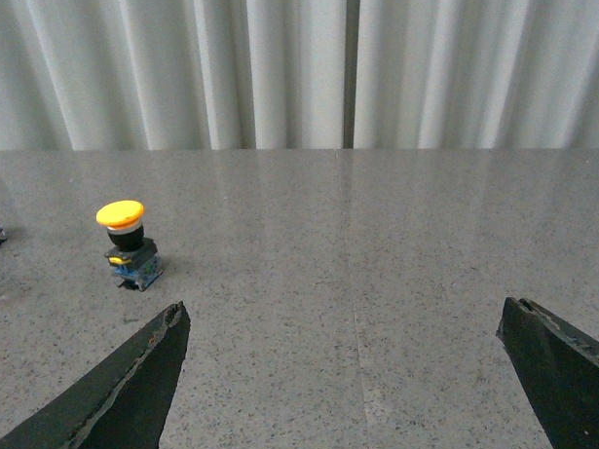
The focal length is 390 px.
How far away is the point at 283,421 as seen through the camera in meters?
0.244

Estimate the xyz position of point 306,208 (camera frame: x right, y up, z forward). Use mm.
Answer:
(9, 20, 494)

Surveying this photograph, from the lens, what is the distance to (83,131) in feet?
2.318

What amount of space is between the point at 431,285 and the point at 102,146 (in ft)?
2.149

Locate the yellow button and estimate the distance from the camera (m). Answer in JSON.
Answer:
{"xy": [128, 243], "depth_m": 0.333}

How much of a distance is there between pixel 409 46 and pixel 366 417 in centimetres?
59.8

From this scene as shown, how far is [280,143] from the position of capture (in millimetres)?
722

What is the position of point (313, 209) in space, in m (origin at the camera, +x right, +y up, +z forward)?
(0.017, 0.019, 0.494)

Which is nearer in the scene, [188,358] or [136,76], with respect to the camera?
[188,358]

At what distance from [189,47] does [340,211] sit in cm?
41.6

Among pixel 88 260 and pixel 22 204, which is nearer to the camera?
pixel 88 260

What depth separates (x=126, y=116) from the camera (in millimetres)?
727

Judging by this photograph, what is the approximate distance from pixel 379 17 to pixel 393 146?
0.228 metres

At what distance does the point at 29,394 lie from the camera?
0.863ft

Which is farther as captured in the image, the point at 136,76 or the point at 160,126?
the point at 160,126

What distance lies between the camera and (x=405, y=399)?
257mm

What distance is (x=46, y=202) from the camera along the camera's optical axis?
523 millimetres

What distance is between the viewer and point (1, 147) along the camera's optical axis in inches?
28.28
